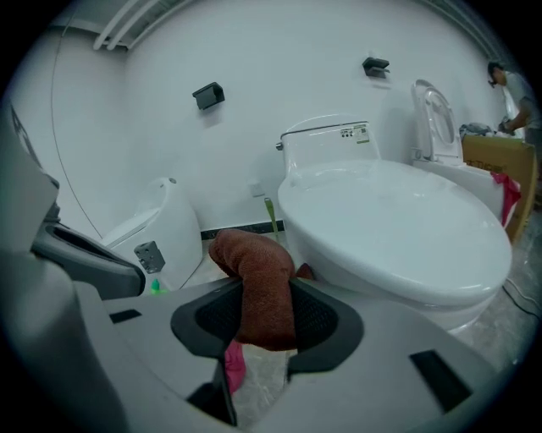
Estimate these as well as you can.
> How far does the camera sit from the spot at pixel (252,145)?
roughly 75.2 cm
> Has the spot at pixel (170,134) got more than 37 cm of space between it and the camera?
yes
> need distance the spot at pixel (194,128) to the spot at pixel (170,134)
roughly 24.7 cm
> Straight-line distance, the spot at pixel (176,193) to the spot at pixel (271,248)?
roughly 78.7 cm
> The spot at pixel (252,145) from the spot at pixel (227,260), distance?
roughly 81.4 cm
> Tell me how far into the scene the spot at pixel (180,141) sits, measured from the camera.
roughly 77.3 cm
